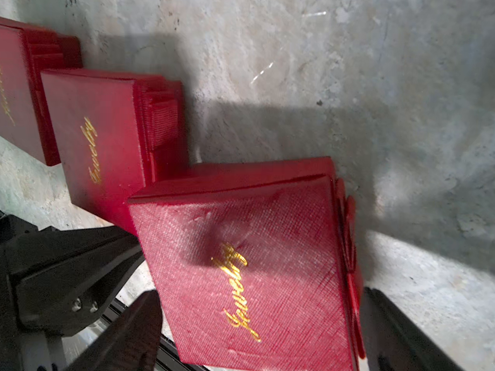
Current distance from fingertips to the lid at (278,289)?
14 mm
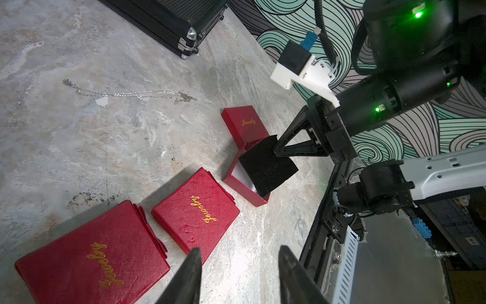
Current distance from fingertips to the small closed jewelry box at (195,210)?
138 mm
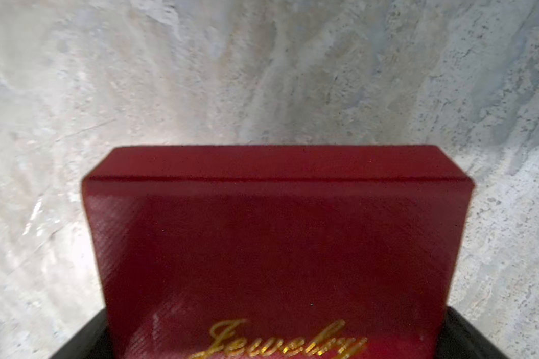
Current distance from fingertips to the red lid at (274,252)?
37 mm
